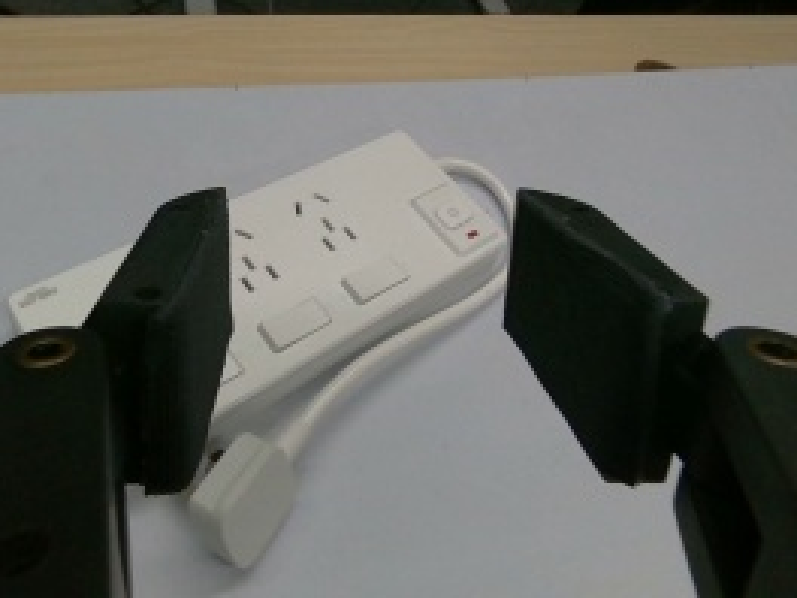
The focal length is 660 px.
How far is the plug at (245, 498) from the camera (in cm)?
21.4
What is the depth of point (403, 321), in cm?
29.5
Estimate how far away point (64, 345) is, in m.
0.073
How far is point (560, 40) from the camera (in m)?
0.510
